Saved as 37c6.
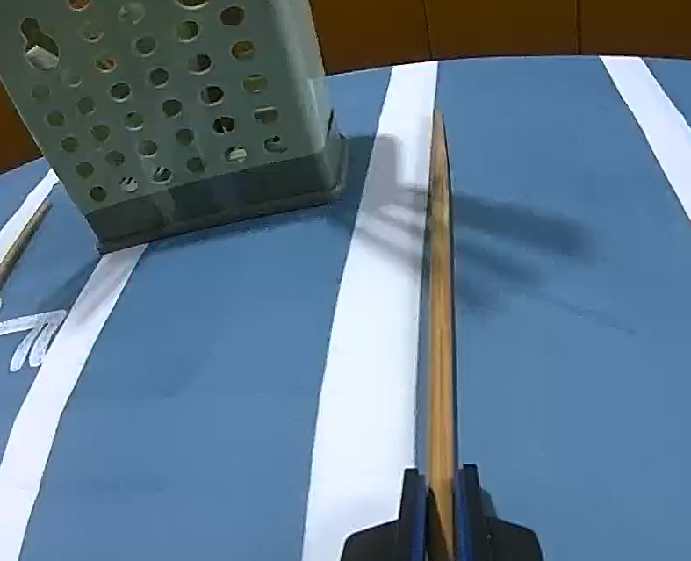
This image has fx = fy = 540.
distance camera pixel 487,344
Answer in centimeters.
Somewhere near 15.5 centimeters.
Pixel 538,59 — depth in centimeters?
30.5 centimeters from the camera.
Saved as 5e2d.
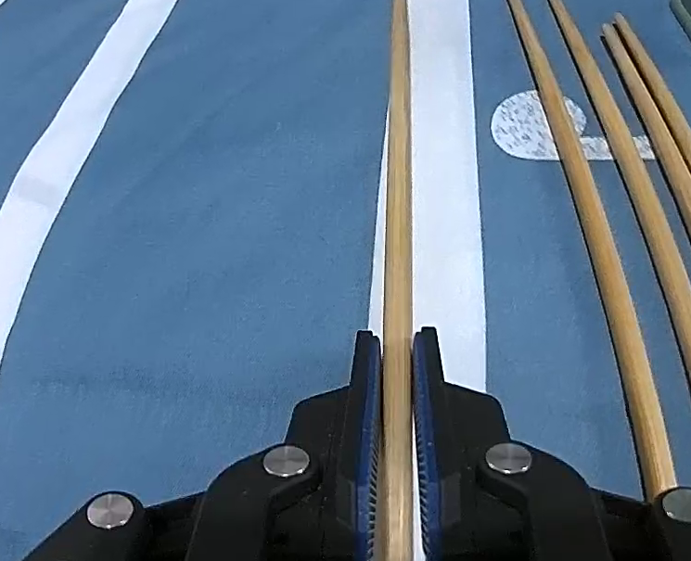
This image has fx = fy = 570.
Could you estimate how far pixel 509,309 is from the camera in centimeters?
Around 13.7 centimeters.
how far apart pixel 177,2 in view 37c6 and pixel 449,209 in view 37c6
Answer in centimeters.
Roughly 13.1 centimeters in a straight line.
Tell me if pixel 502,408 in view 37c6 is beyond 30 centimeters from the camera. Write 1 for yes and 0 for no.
0
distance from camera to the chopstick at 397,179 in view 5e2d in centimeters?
Somewhere near 16.2 centimeters.
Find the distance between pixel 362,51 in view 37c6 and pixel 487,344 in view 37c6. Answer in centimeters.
It comes to 128.3 centimeters.
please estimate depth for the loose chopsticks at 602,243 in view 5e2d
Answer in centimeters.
Close to 14.0 centimeters.
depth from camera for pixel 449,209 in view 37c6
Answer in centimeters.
Looks like 20.5 centimeters.
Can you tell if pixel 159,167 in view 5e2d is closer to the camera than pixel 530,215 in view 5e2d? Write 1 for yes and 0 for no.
0
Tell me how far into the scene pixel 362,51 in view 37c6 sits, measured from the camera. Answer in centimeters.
It's about 128.8 centimeters away.
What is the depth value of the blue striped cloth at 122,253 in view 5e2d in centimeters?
That's 15.9 centimeters.
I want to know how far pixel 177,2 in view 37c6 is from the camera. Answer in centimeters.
17.0 centimeters or so.
